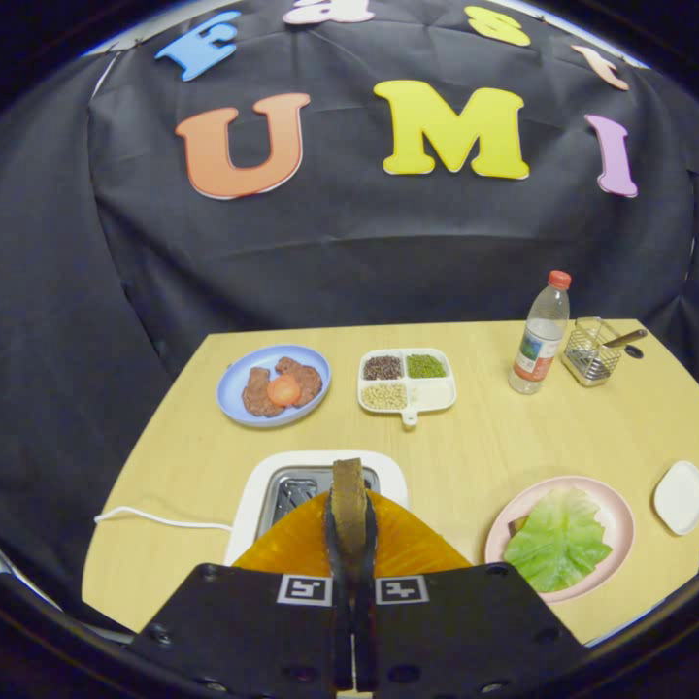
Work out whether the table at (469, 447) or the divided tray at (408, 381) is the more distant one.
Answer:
The more distant is the divided tray.
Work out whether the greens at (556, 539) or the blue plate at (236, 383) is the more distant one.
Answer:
The more distant is the blue plate.
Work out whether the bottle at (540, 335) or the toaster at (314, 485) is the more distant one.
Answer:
The more distant is the bottle.
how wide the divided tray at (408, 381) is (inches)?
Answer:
That'd be about 6.4 inches.
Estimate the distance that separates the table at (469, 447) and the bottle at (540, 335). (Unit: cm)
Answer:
About 21.5 centimeters.
